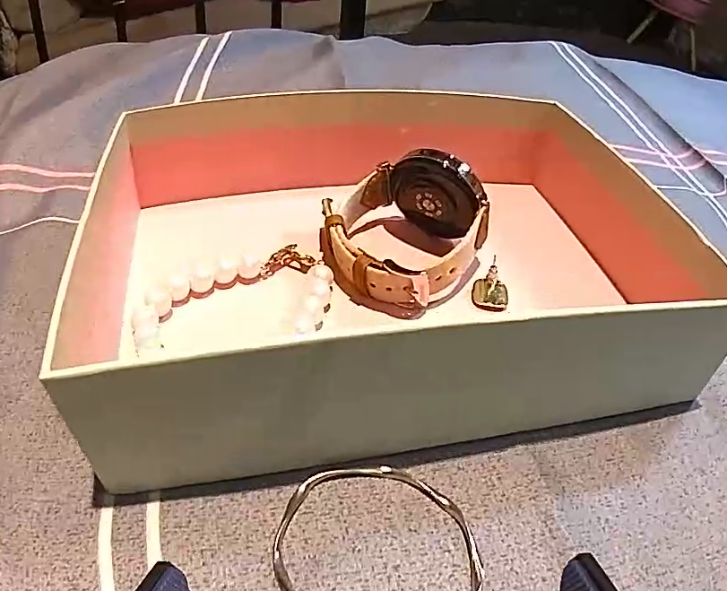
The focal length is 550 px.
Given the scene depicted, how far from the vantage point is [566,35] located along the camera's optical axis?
2298mm

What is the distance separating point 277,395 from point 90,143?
22.6 centimetres

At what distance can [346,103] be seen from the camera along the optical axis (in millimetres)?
228

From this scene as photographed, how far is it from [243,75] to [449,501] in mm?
304

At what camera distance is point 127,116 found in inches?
8.08

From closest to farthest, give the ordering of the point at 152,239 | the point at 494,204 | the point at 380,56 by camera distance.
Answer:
the point at 152,239, the point at 494,204, the point at 380,56

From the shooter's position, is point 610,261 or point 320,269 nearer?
point 320,269

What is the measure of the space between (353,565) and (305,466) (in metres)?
0.030

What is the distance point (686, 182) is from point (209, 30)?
3.604 ft

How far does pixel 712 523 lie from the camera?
0.427 feet

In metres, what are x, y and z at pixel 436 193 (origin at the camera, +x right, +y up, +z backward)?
(0.027, 0.040, -0.208)

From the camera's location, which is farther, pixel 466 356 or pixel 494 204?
pixel 494 204

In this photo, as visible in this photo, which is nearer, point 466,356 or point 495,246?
point 466,356

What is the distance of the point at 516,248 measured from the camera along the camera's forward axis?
0.229 metres

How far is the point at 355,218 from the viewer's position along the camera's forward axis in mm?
218

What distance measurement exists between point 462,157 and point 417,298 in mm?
102

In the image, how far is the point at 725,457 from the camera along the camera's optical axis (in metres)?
0.148

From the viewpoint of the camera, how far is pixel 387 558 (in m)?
0.121

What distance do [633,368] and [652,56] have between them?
2878 millimetres

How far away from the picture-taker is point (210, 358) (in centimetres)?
10.7

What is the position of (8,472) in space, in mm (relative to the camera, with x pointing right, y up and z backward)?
(-103, -45, -128)

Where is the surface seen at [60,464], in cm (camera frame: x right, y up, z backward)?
(-8.6, -4.3, -13.4)

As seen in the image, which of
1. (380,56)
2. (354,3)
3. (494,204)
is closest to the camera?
(494,204)
